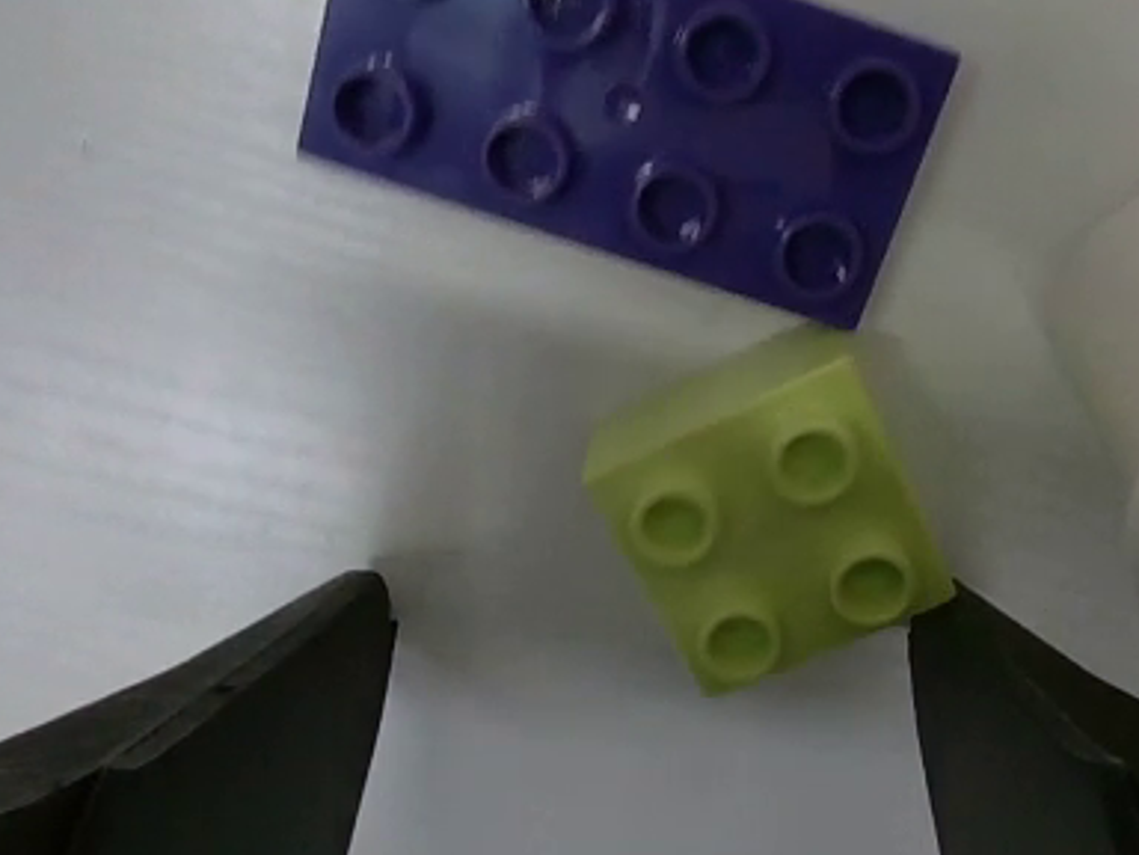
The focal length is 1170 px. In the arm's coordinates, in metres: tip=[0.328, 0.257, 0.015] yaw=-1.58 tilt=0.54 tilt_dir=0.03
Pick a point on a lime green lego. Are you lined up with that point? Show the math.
Lime green lego: at (760, 506)
Where the gripper would land: (645, 598)
Error right in the image ~ 0.014 m
Error up in the image ~ 0.020 m
Image right, in the arm's axes = (cos(yaw), sin(yaw)) = (cos(-1.58), sin(-1.58)) = (-0.009, -1.000)
Image up, in the arm's axes = (-sin(yaw), cos(yaw)) = (1.000, -0.009)
Move = error right * image right + error up * image up = 0.014 * (-0.009, -1.000) + 0.020 * (1.000, -0.009) = (0.020, -0.014) m
Goal = tip + move = (0.328, 0.257) + (0.020, -0.014) = (0.348, 0.243) m
Length of the move = sqrt(0.020**2 + (-0.014)**2) = 0.024 m
Lined up (within 0.02 m)? 0.024 >= 0.02, so no
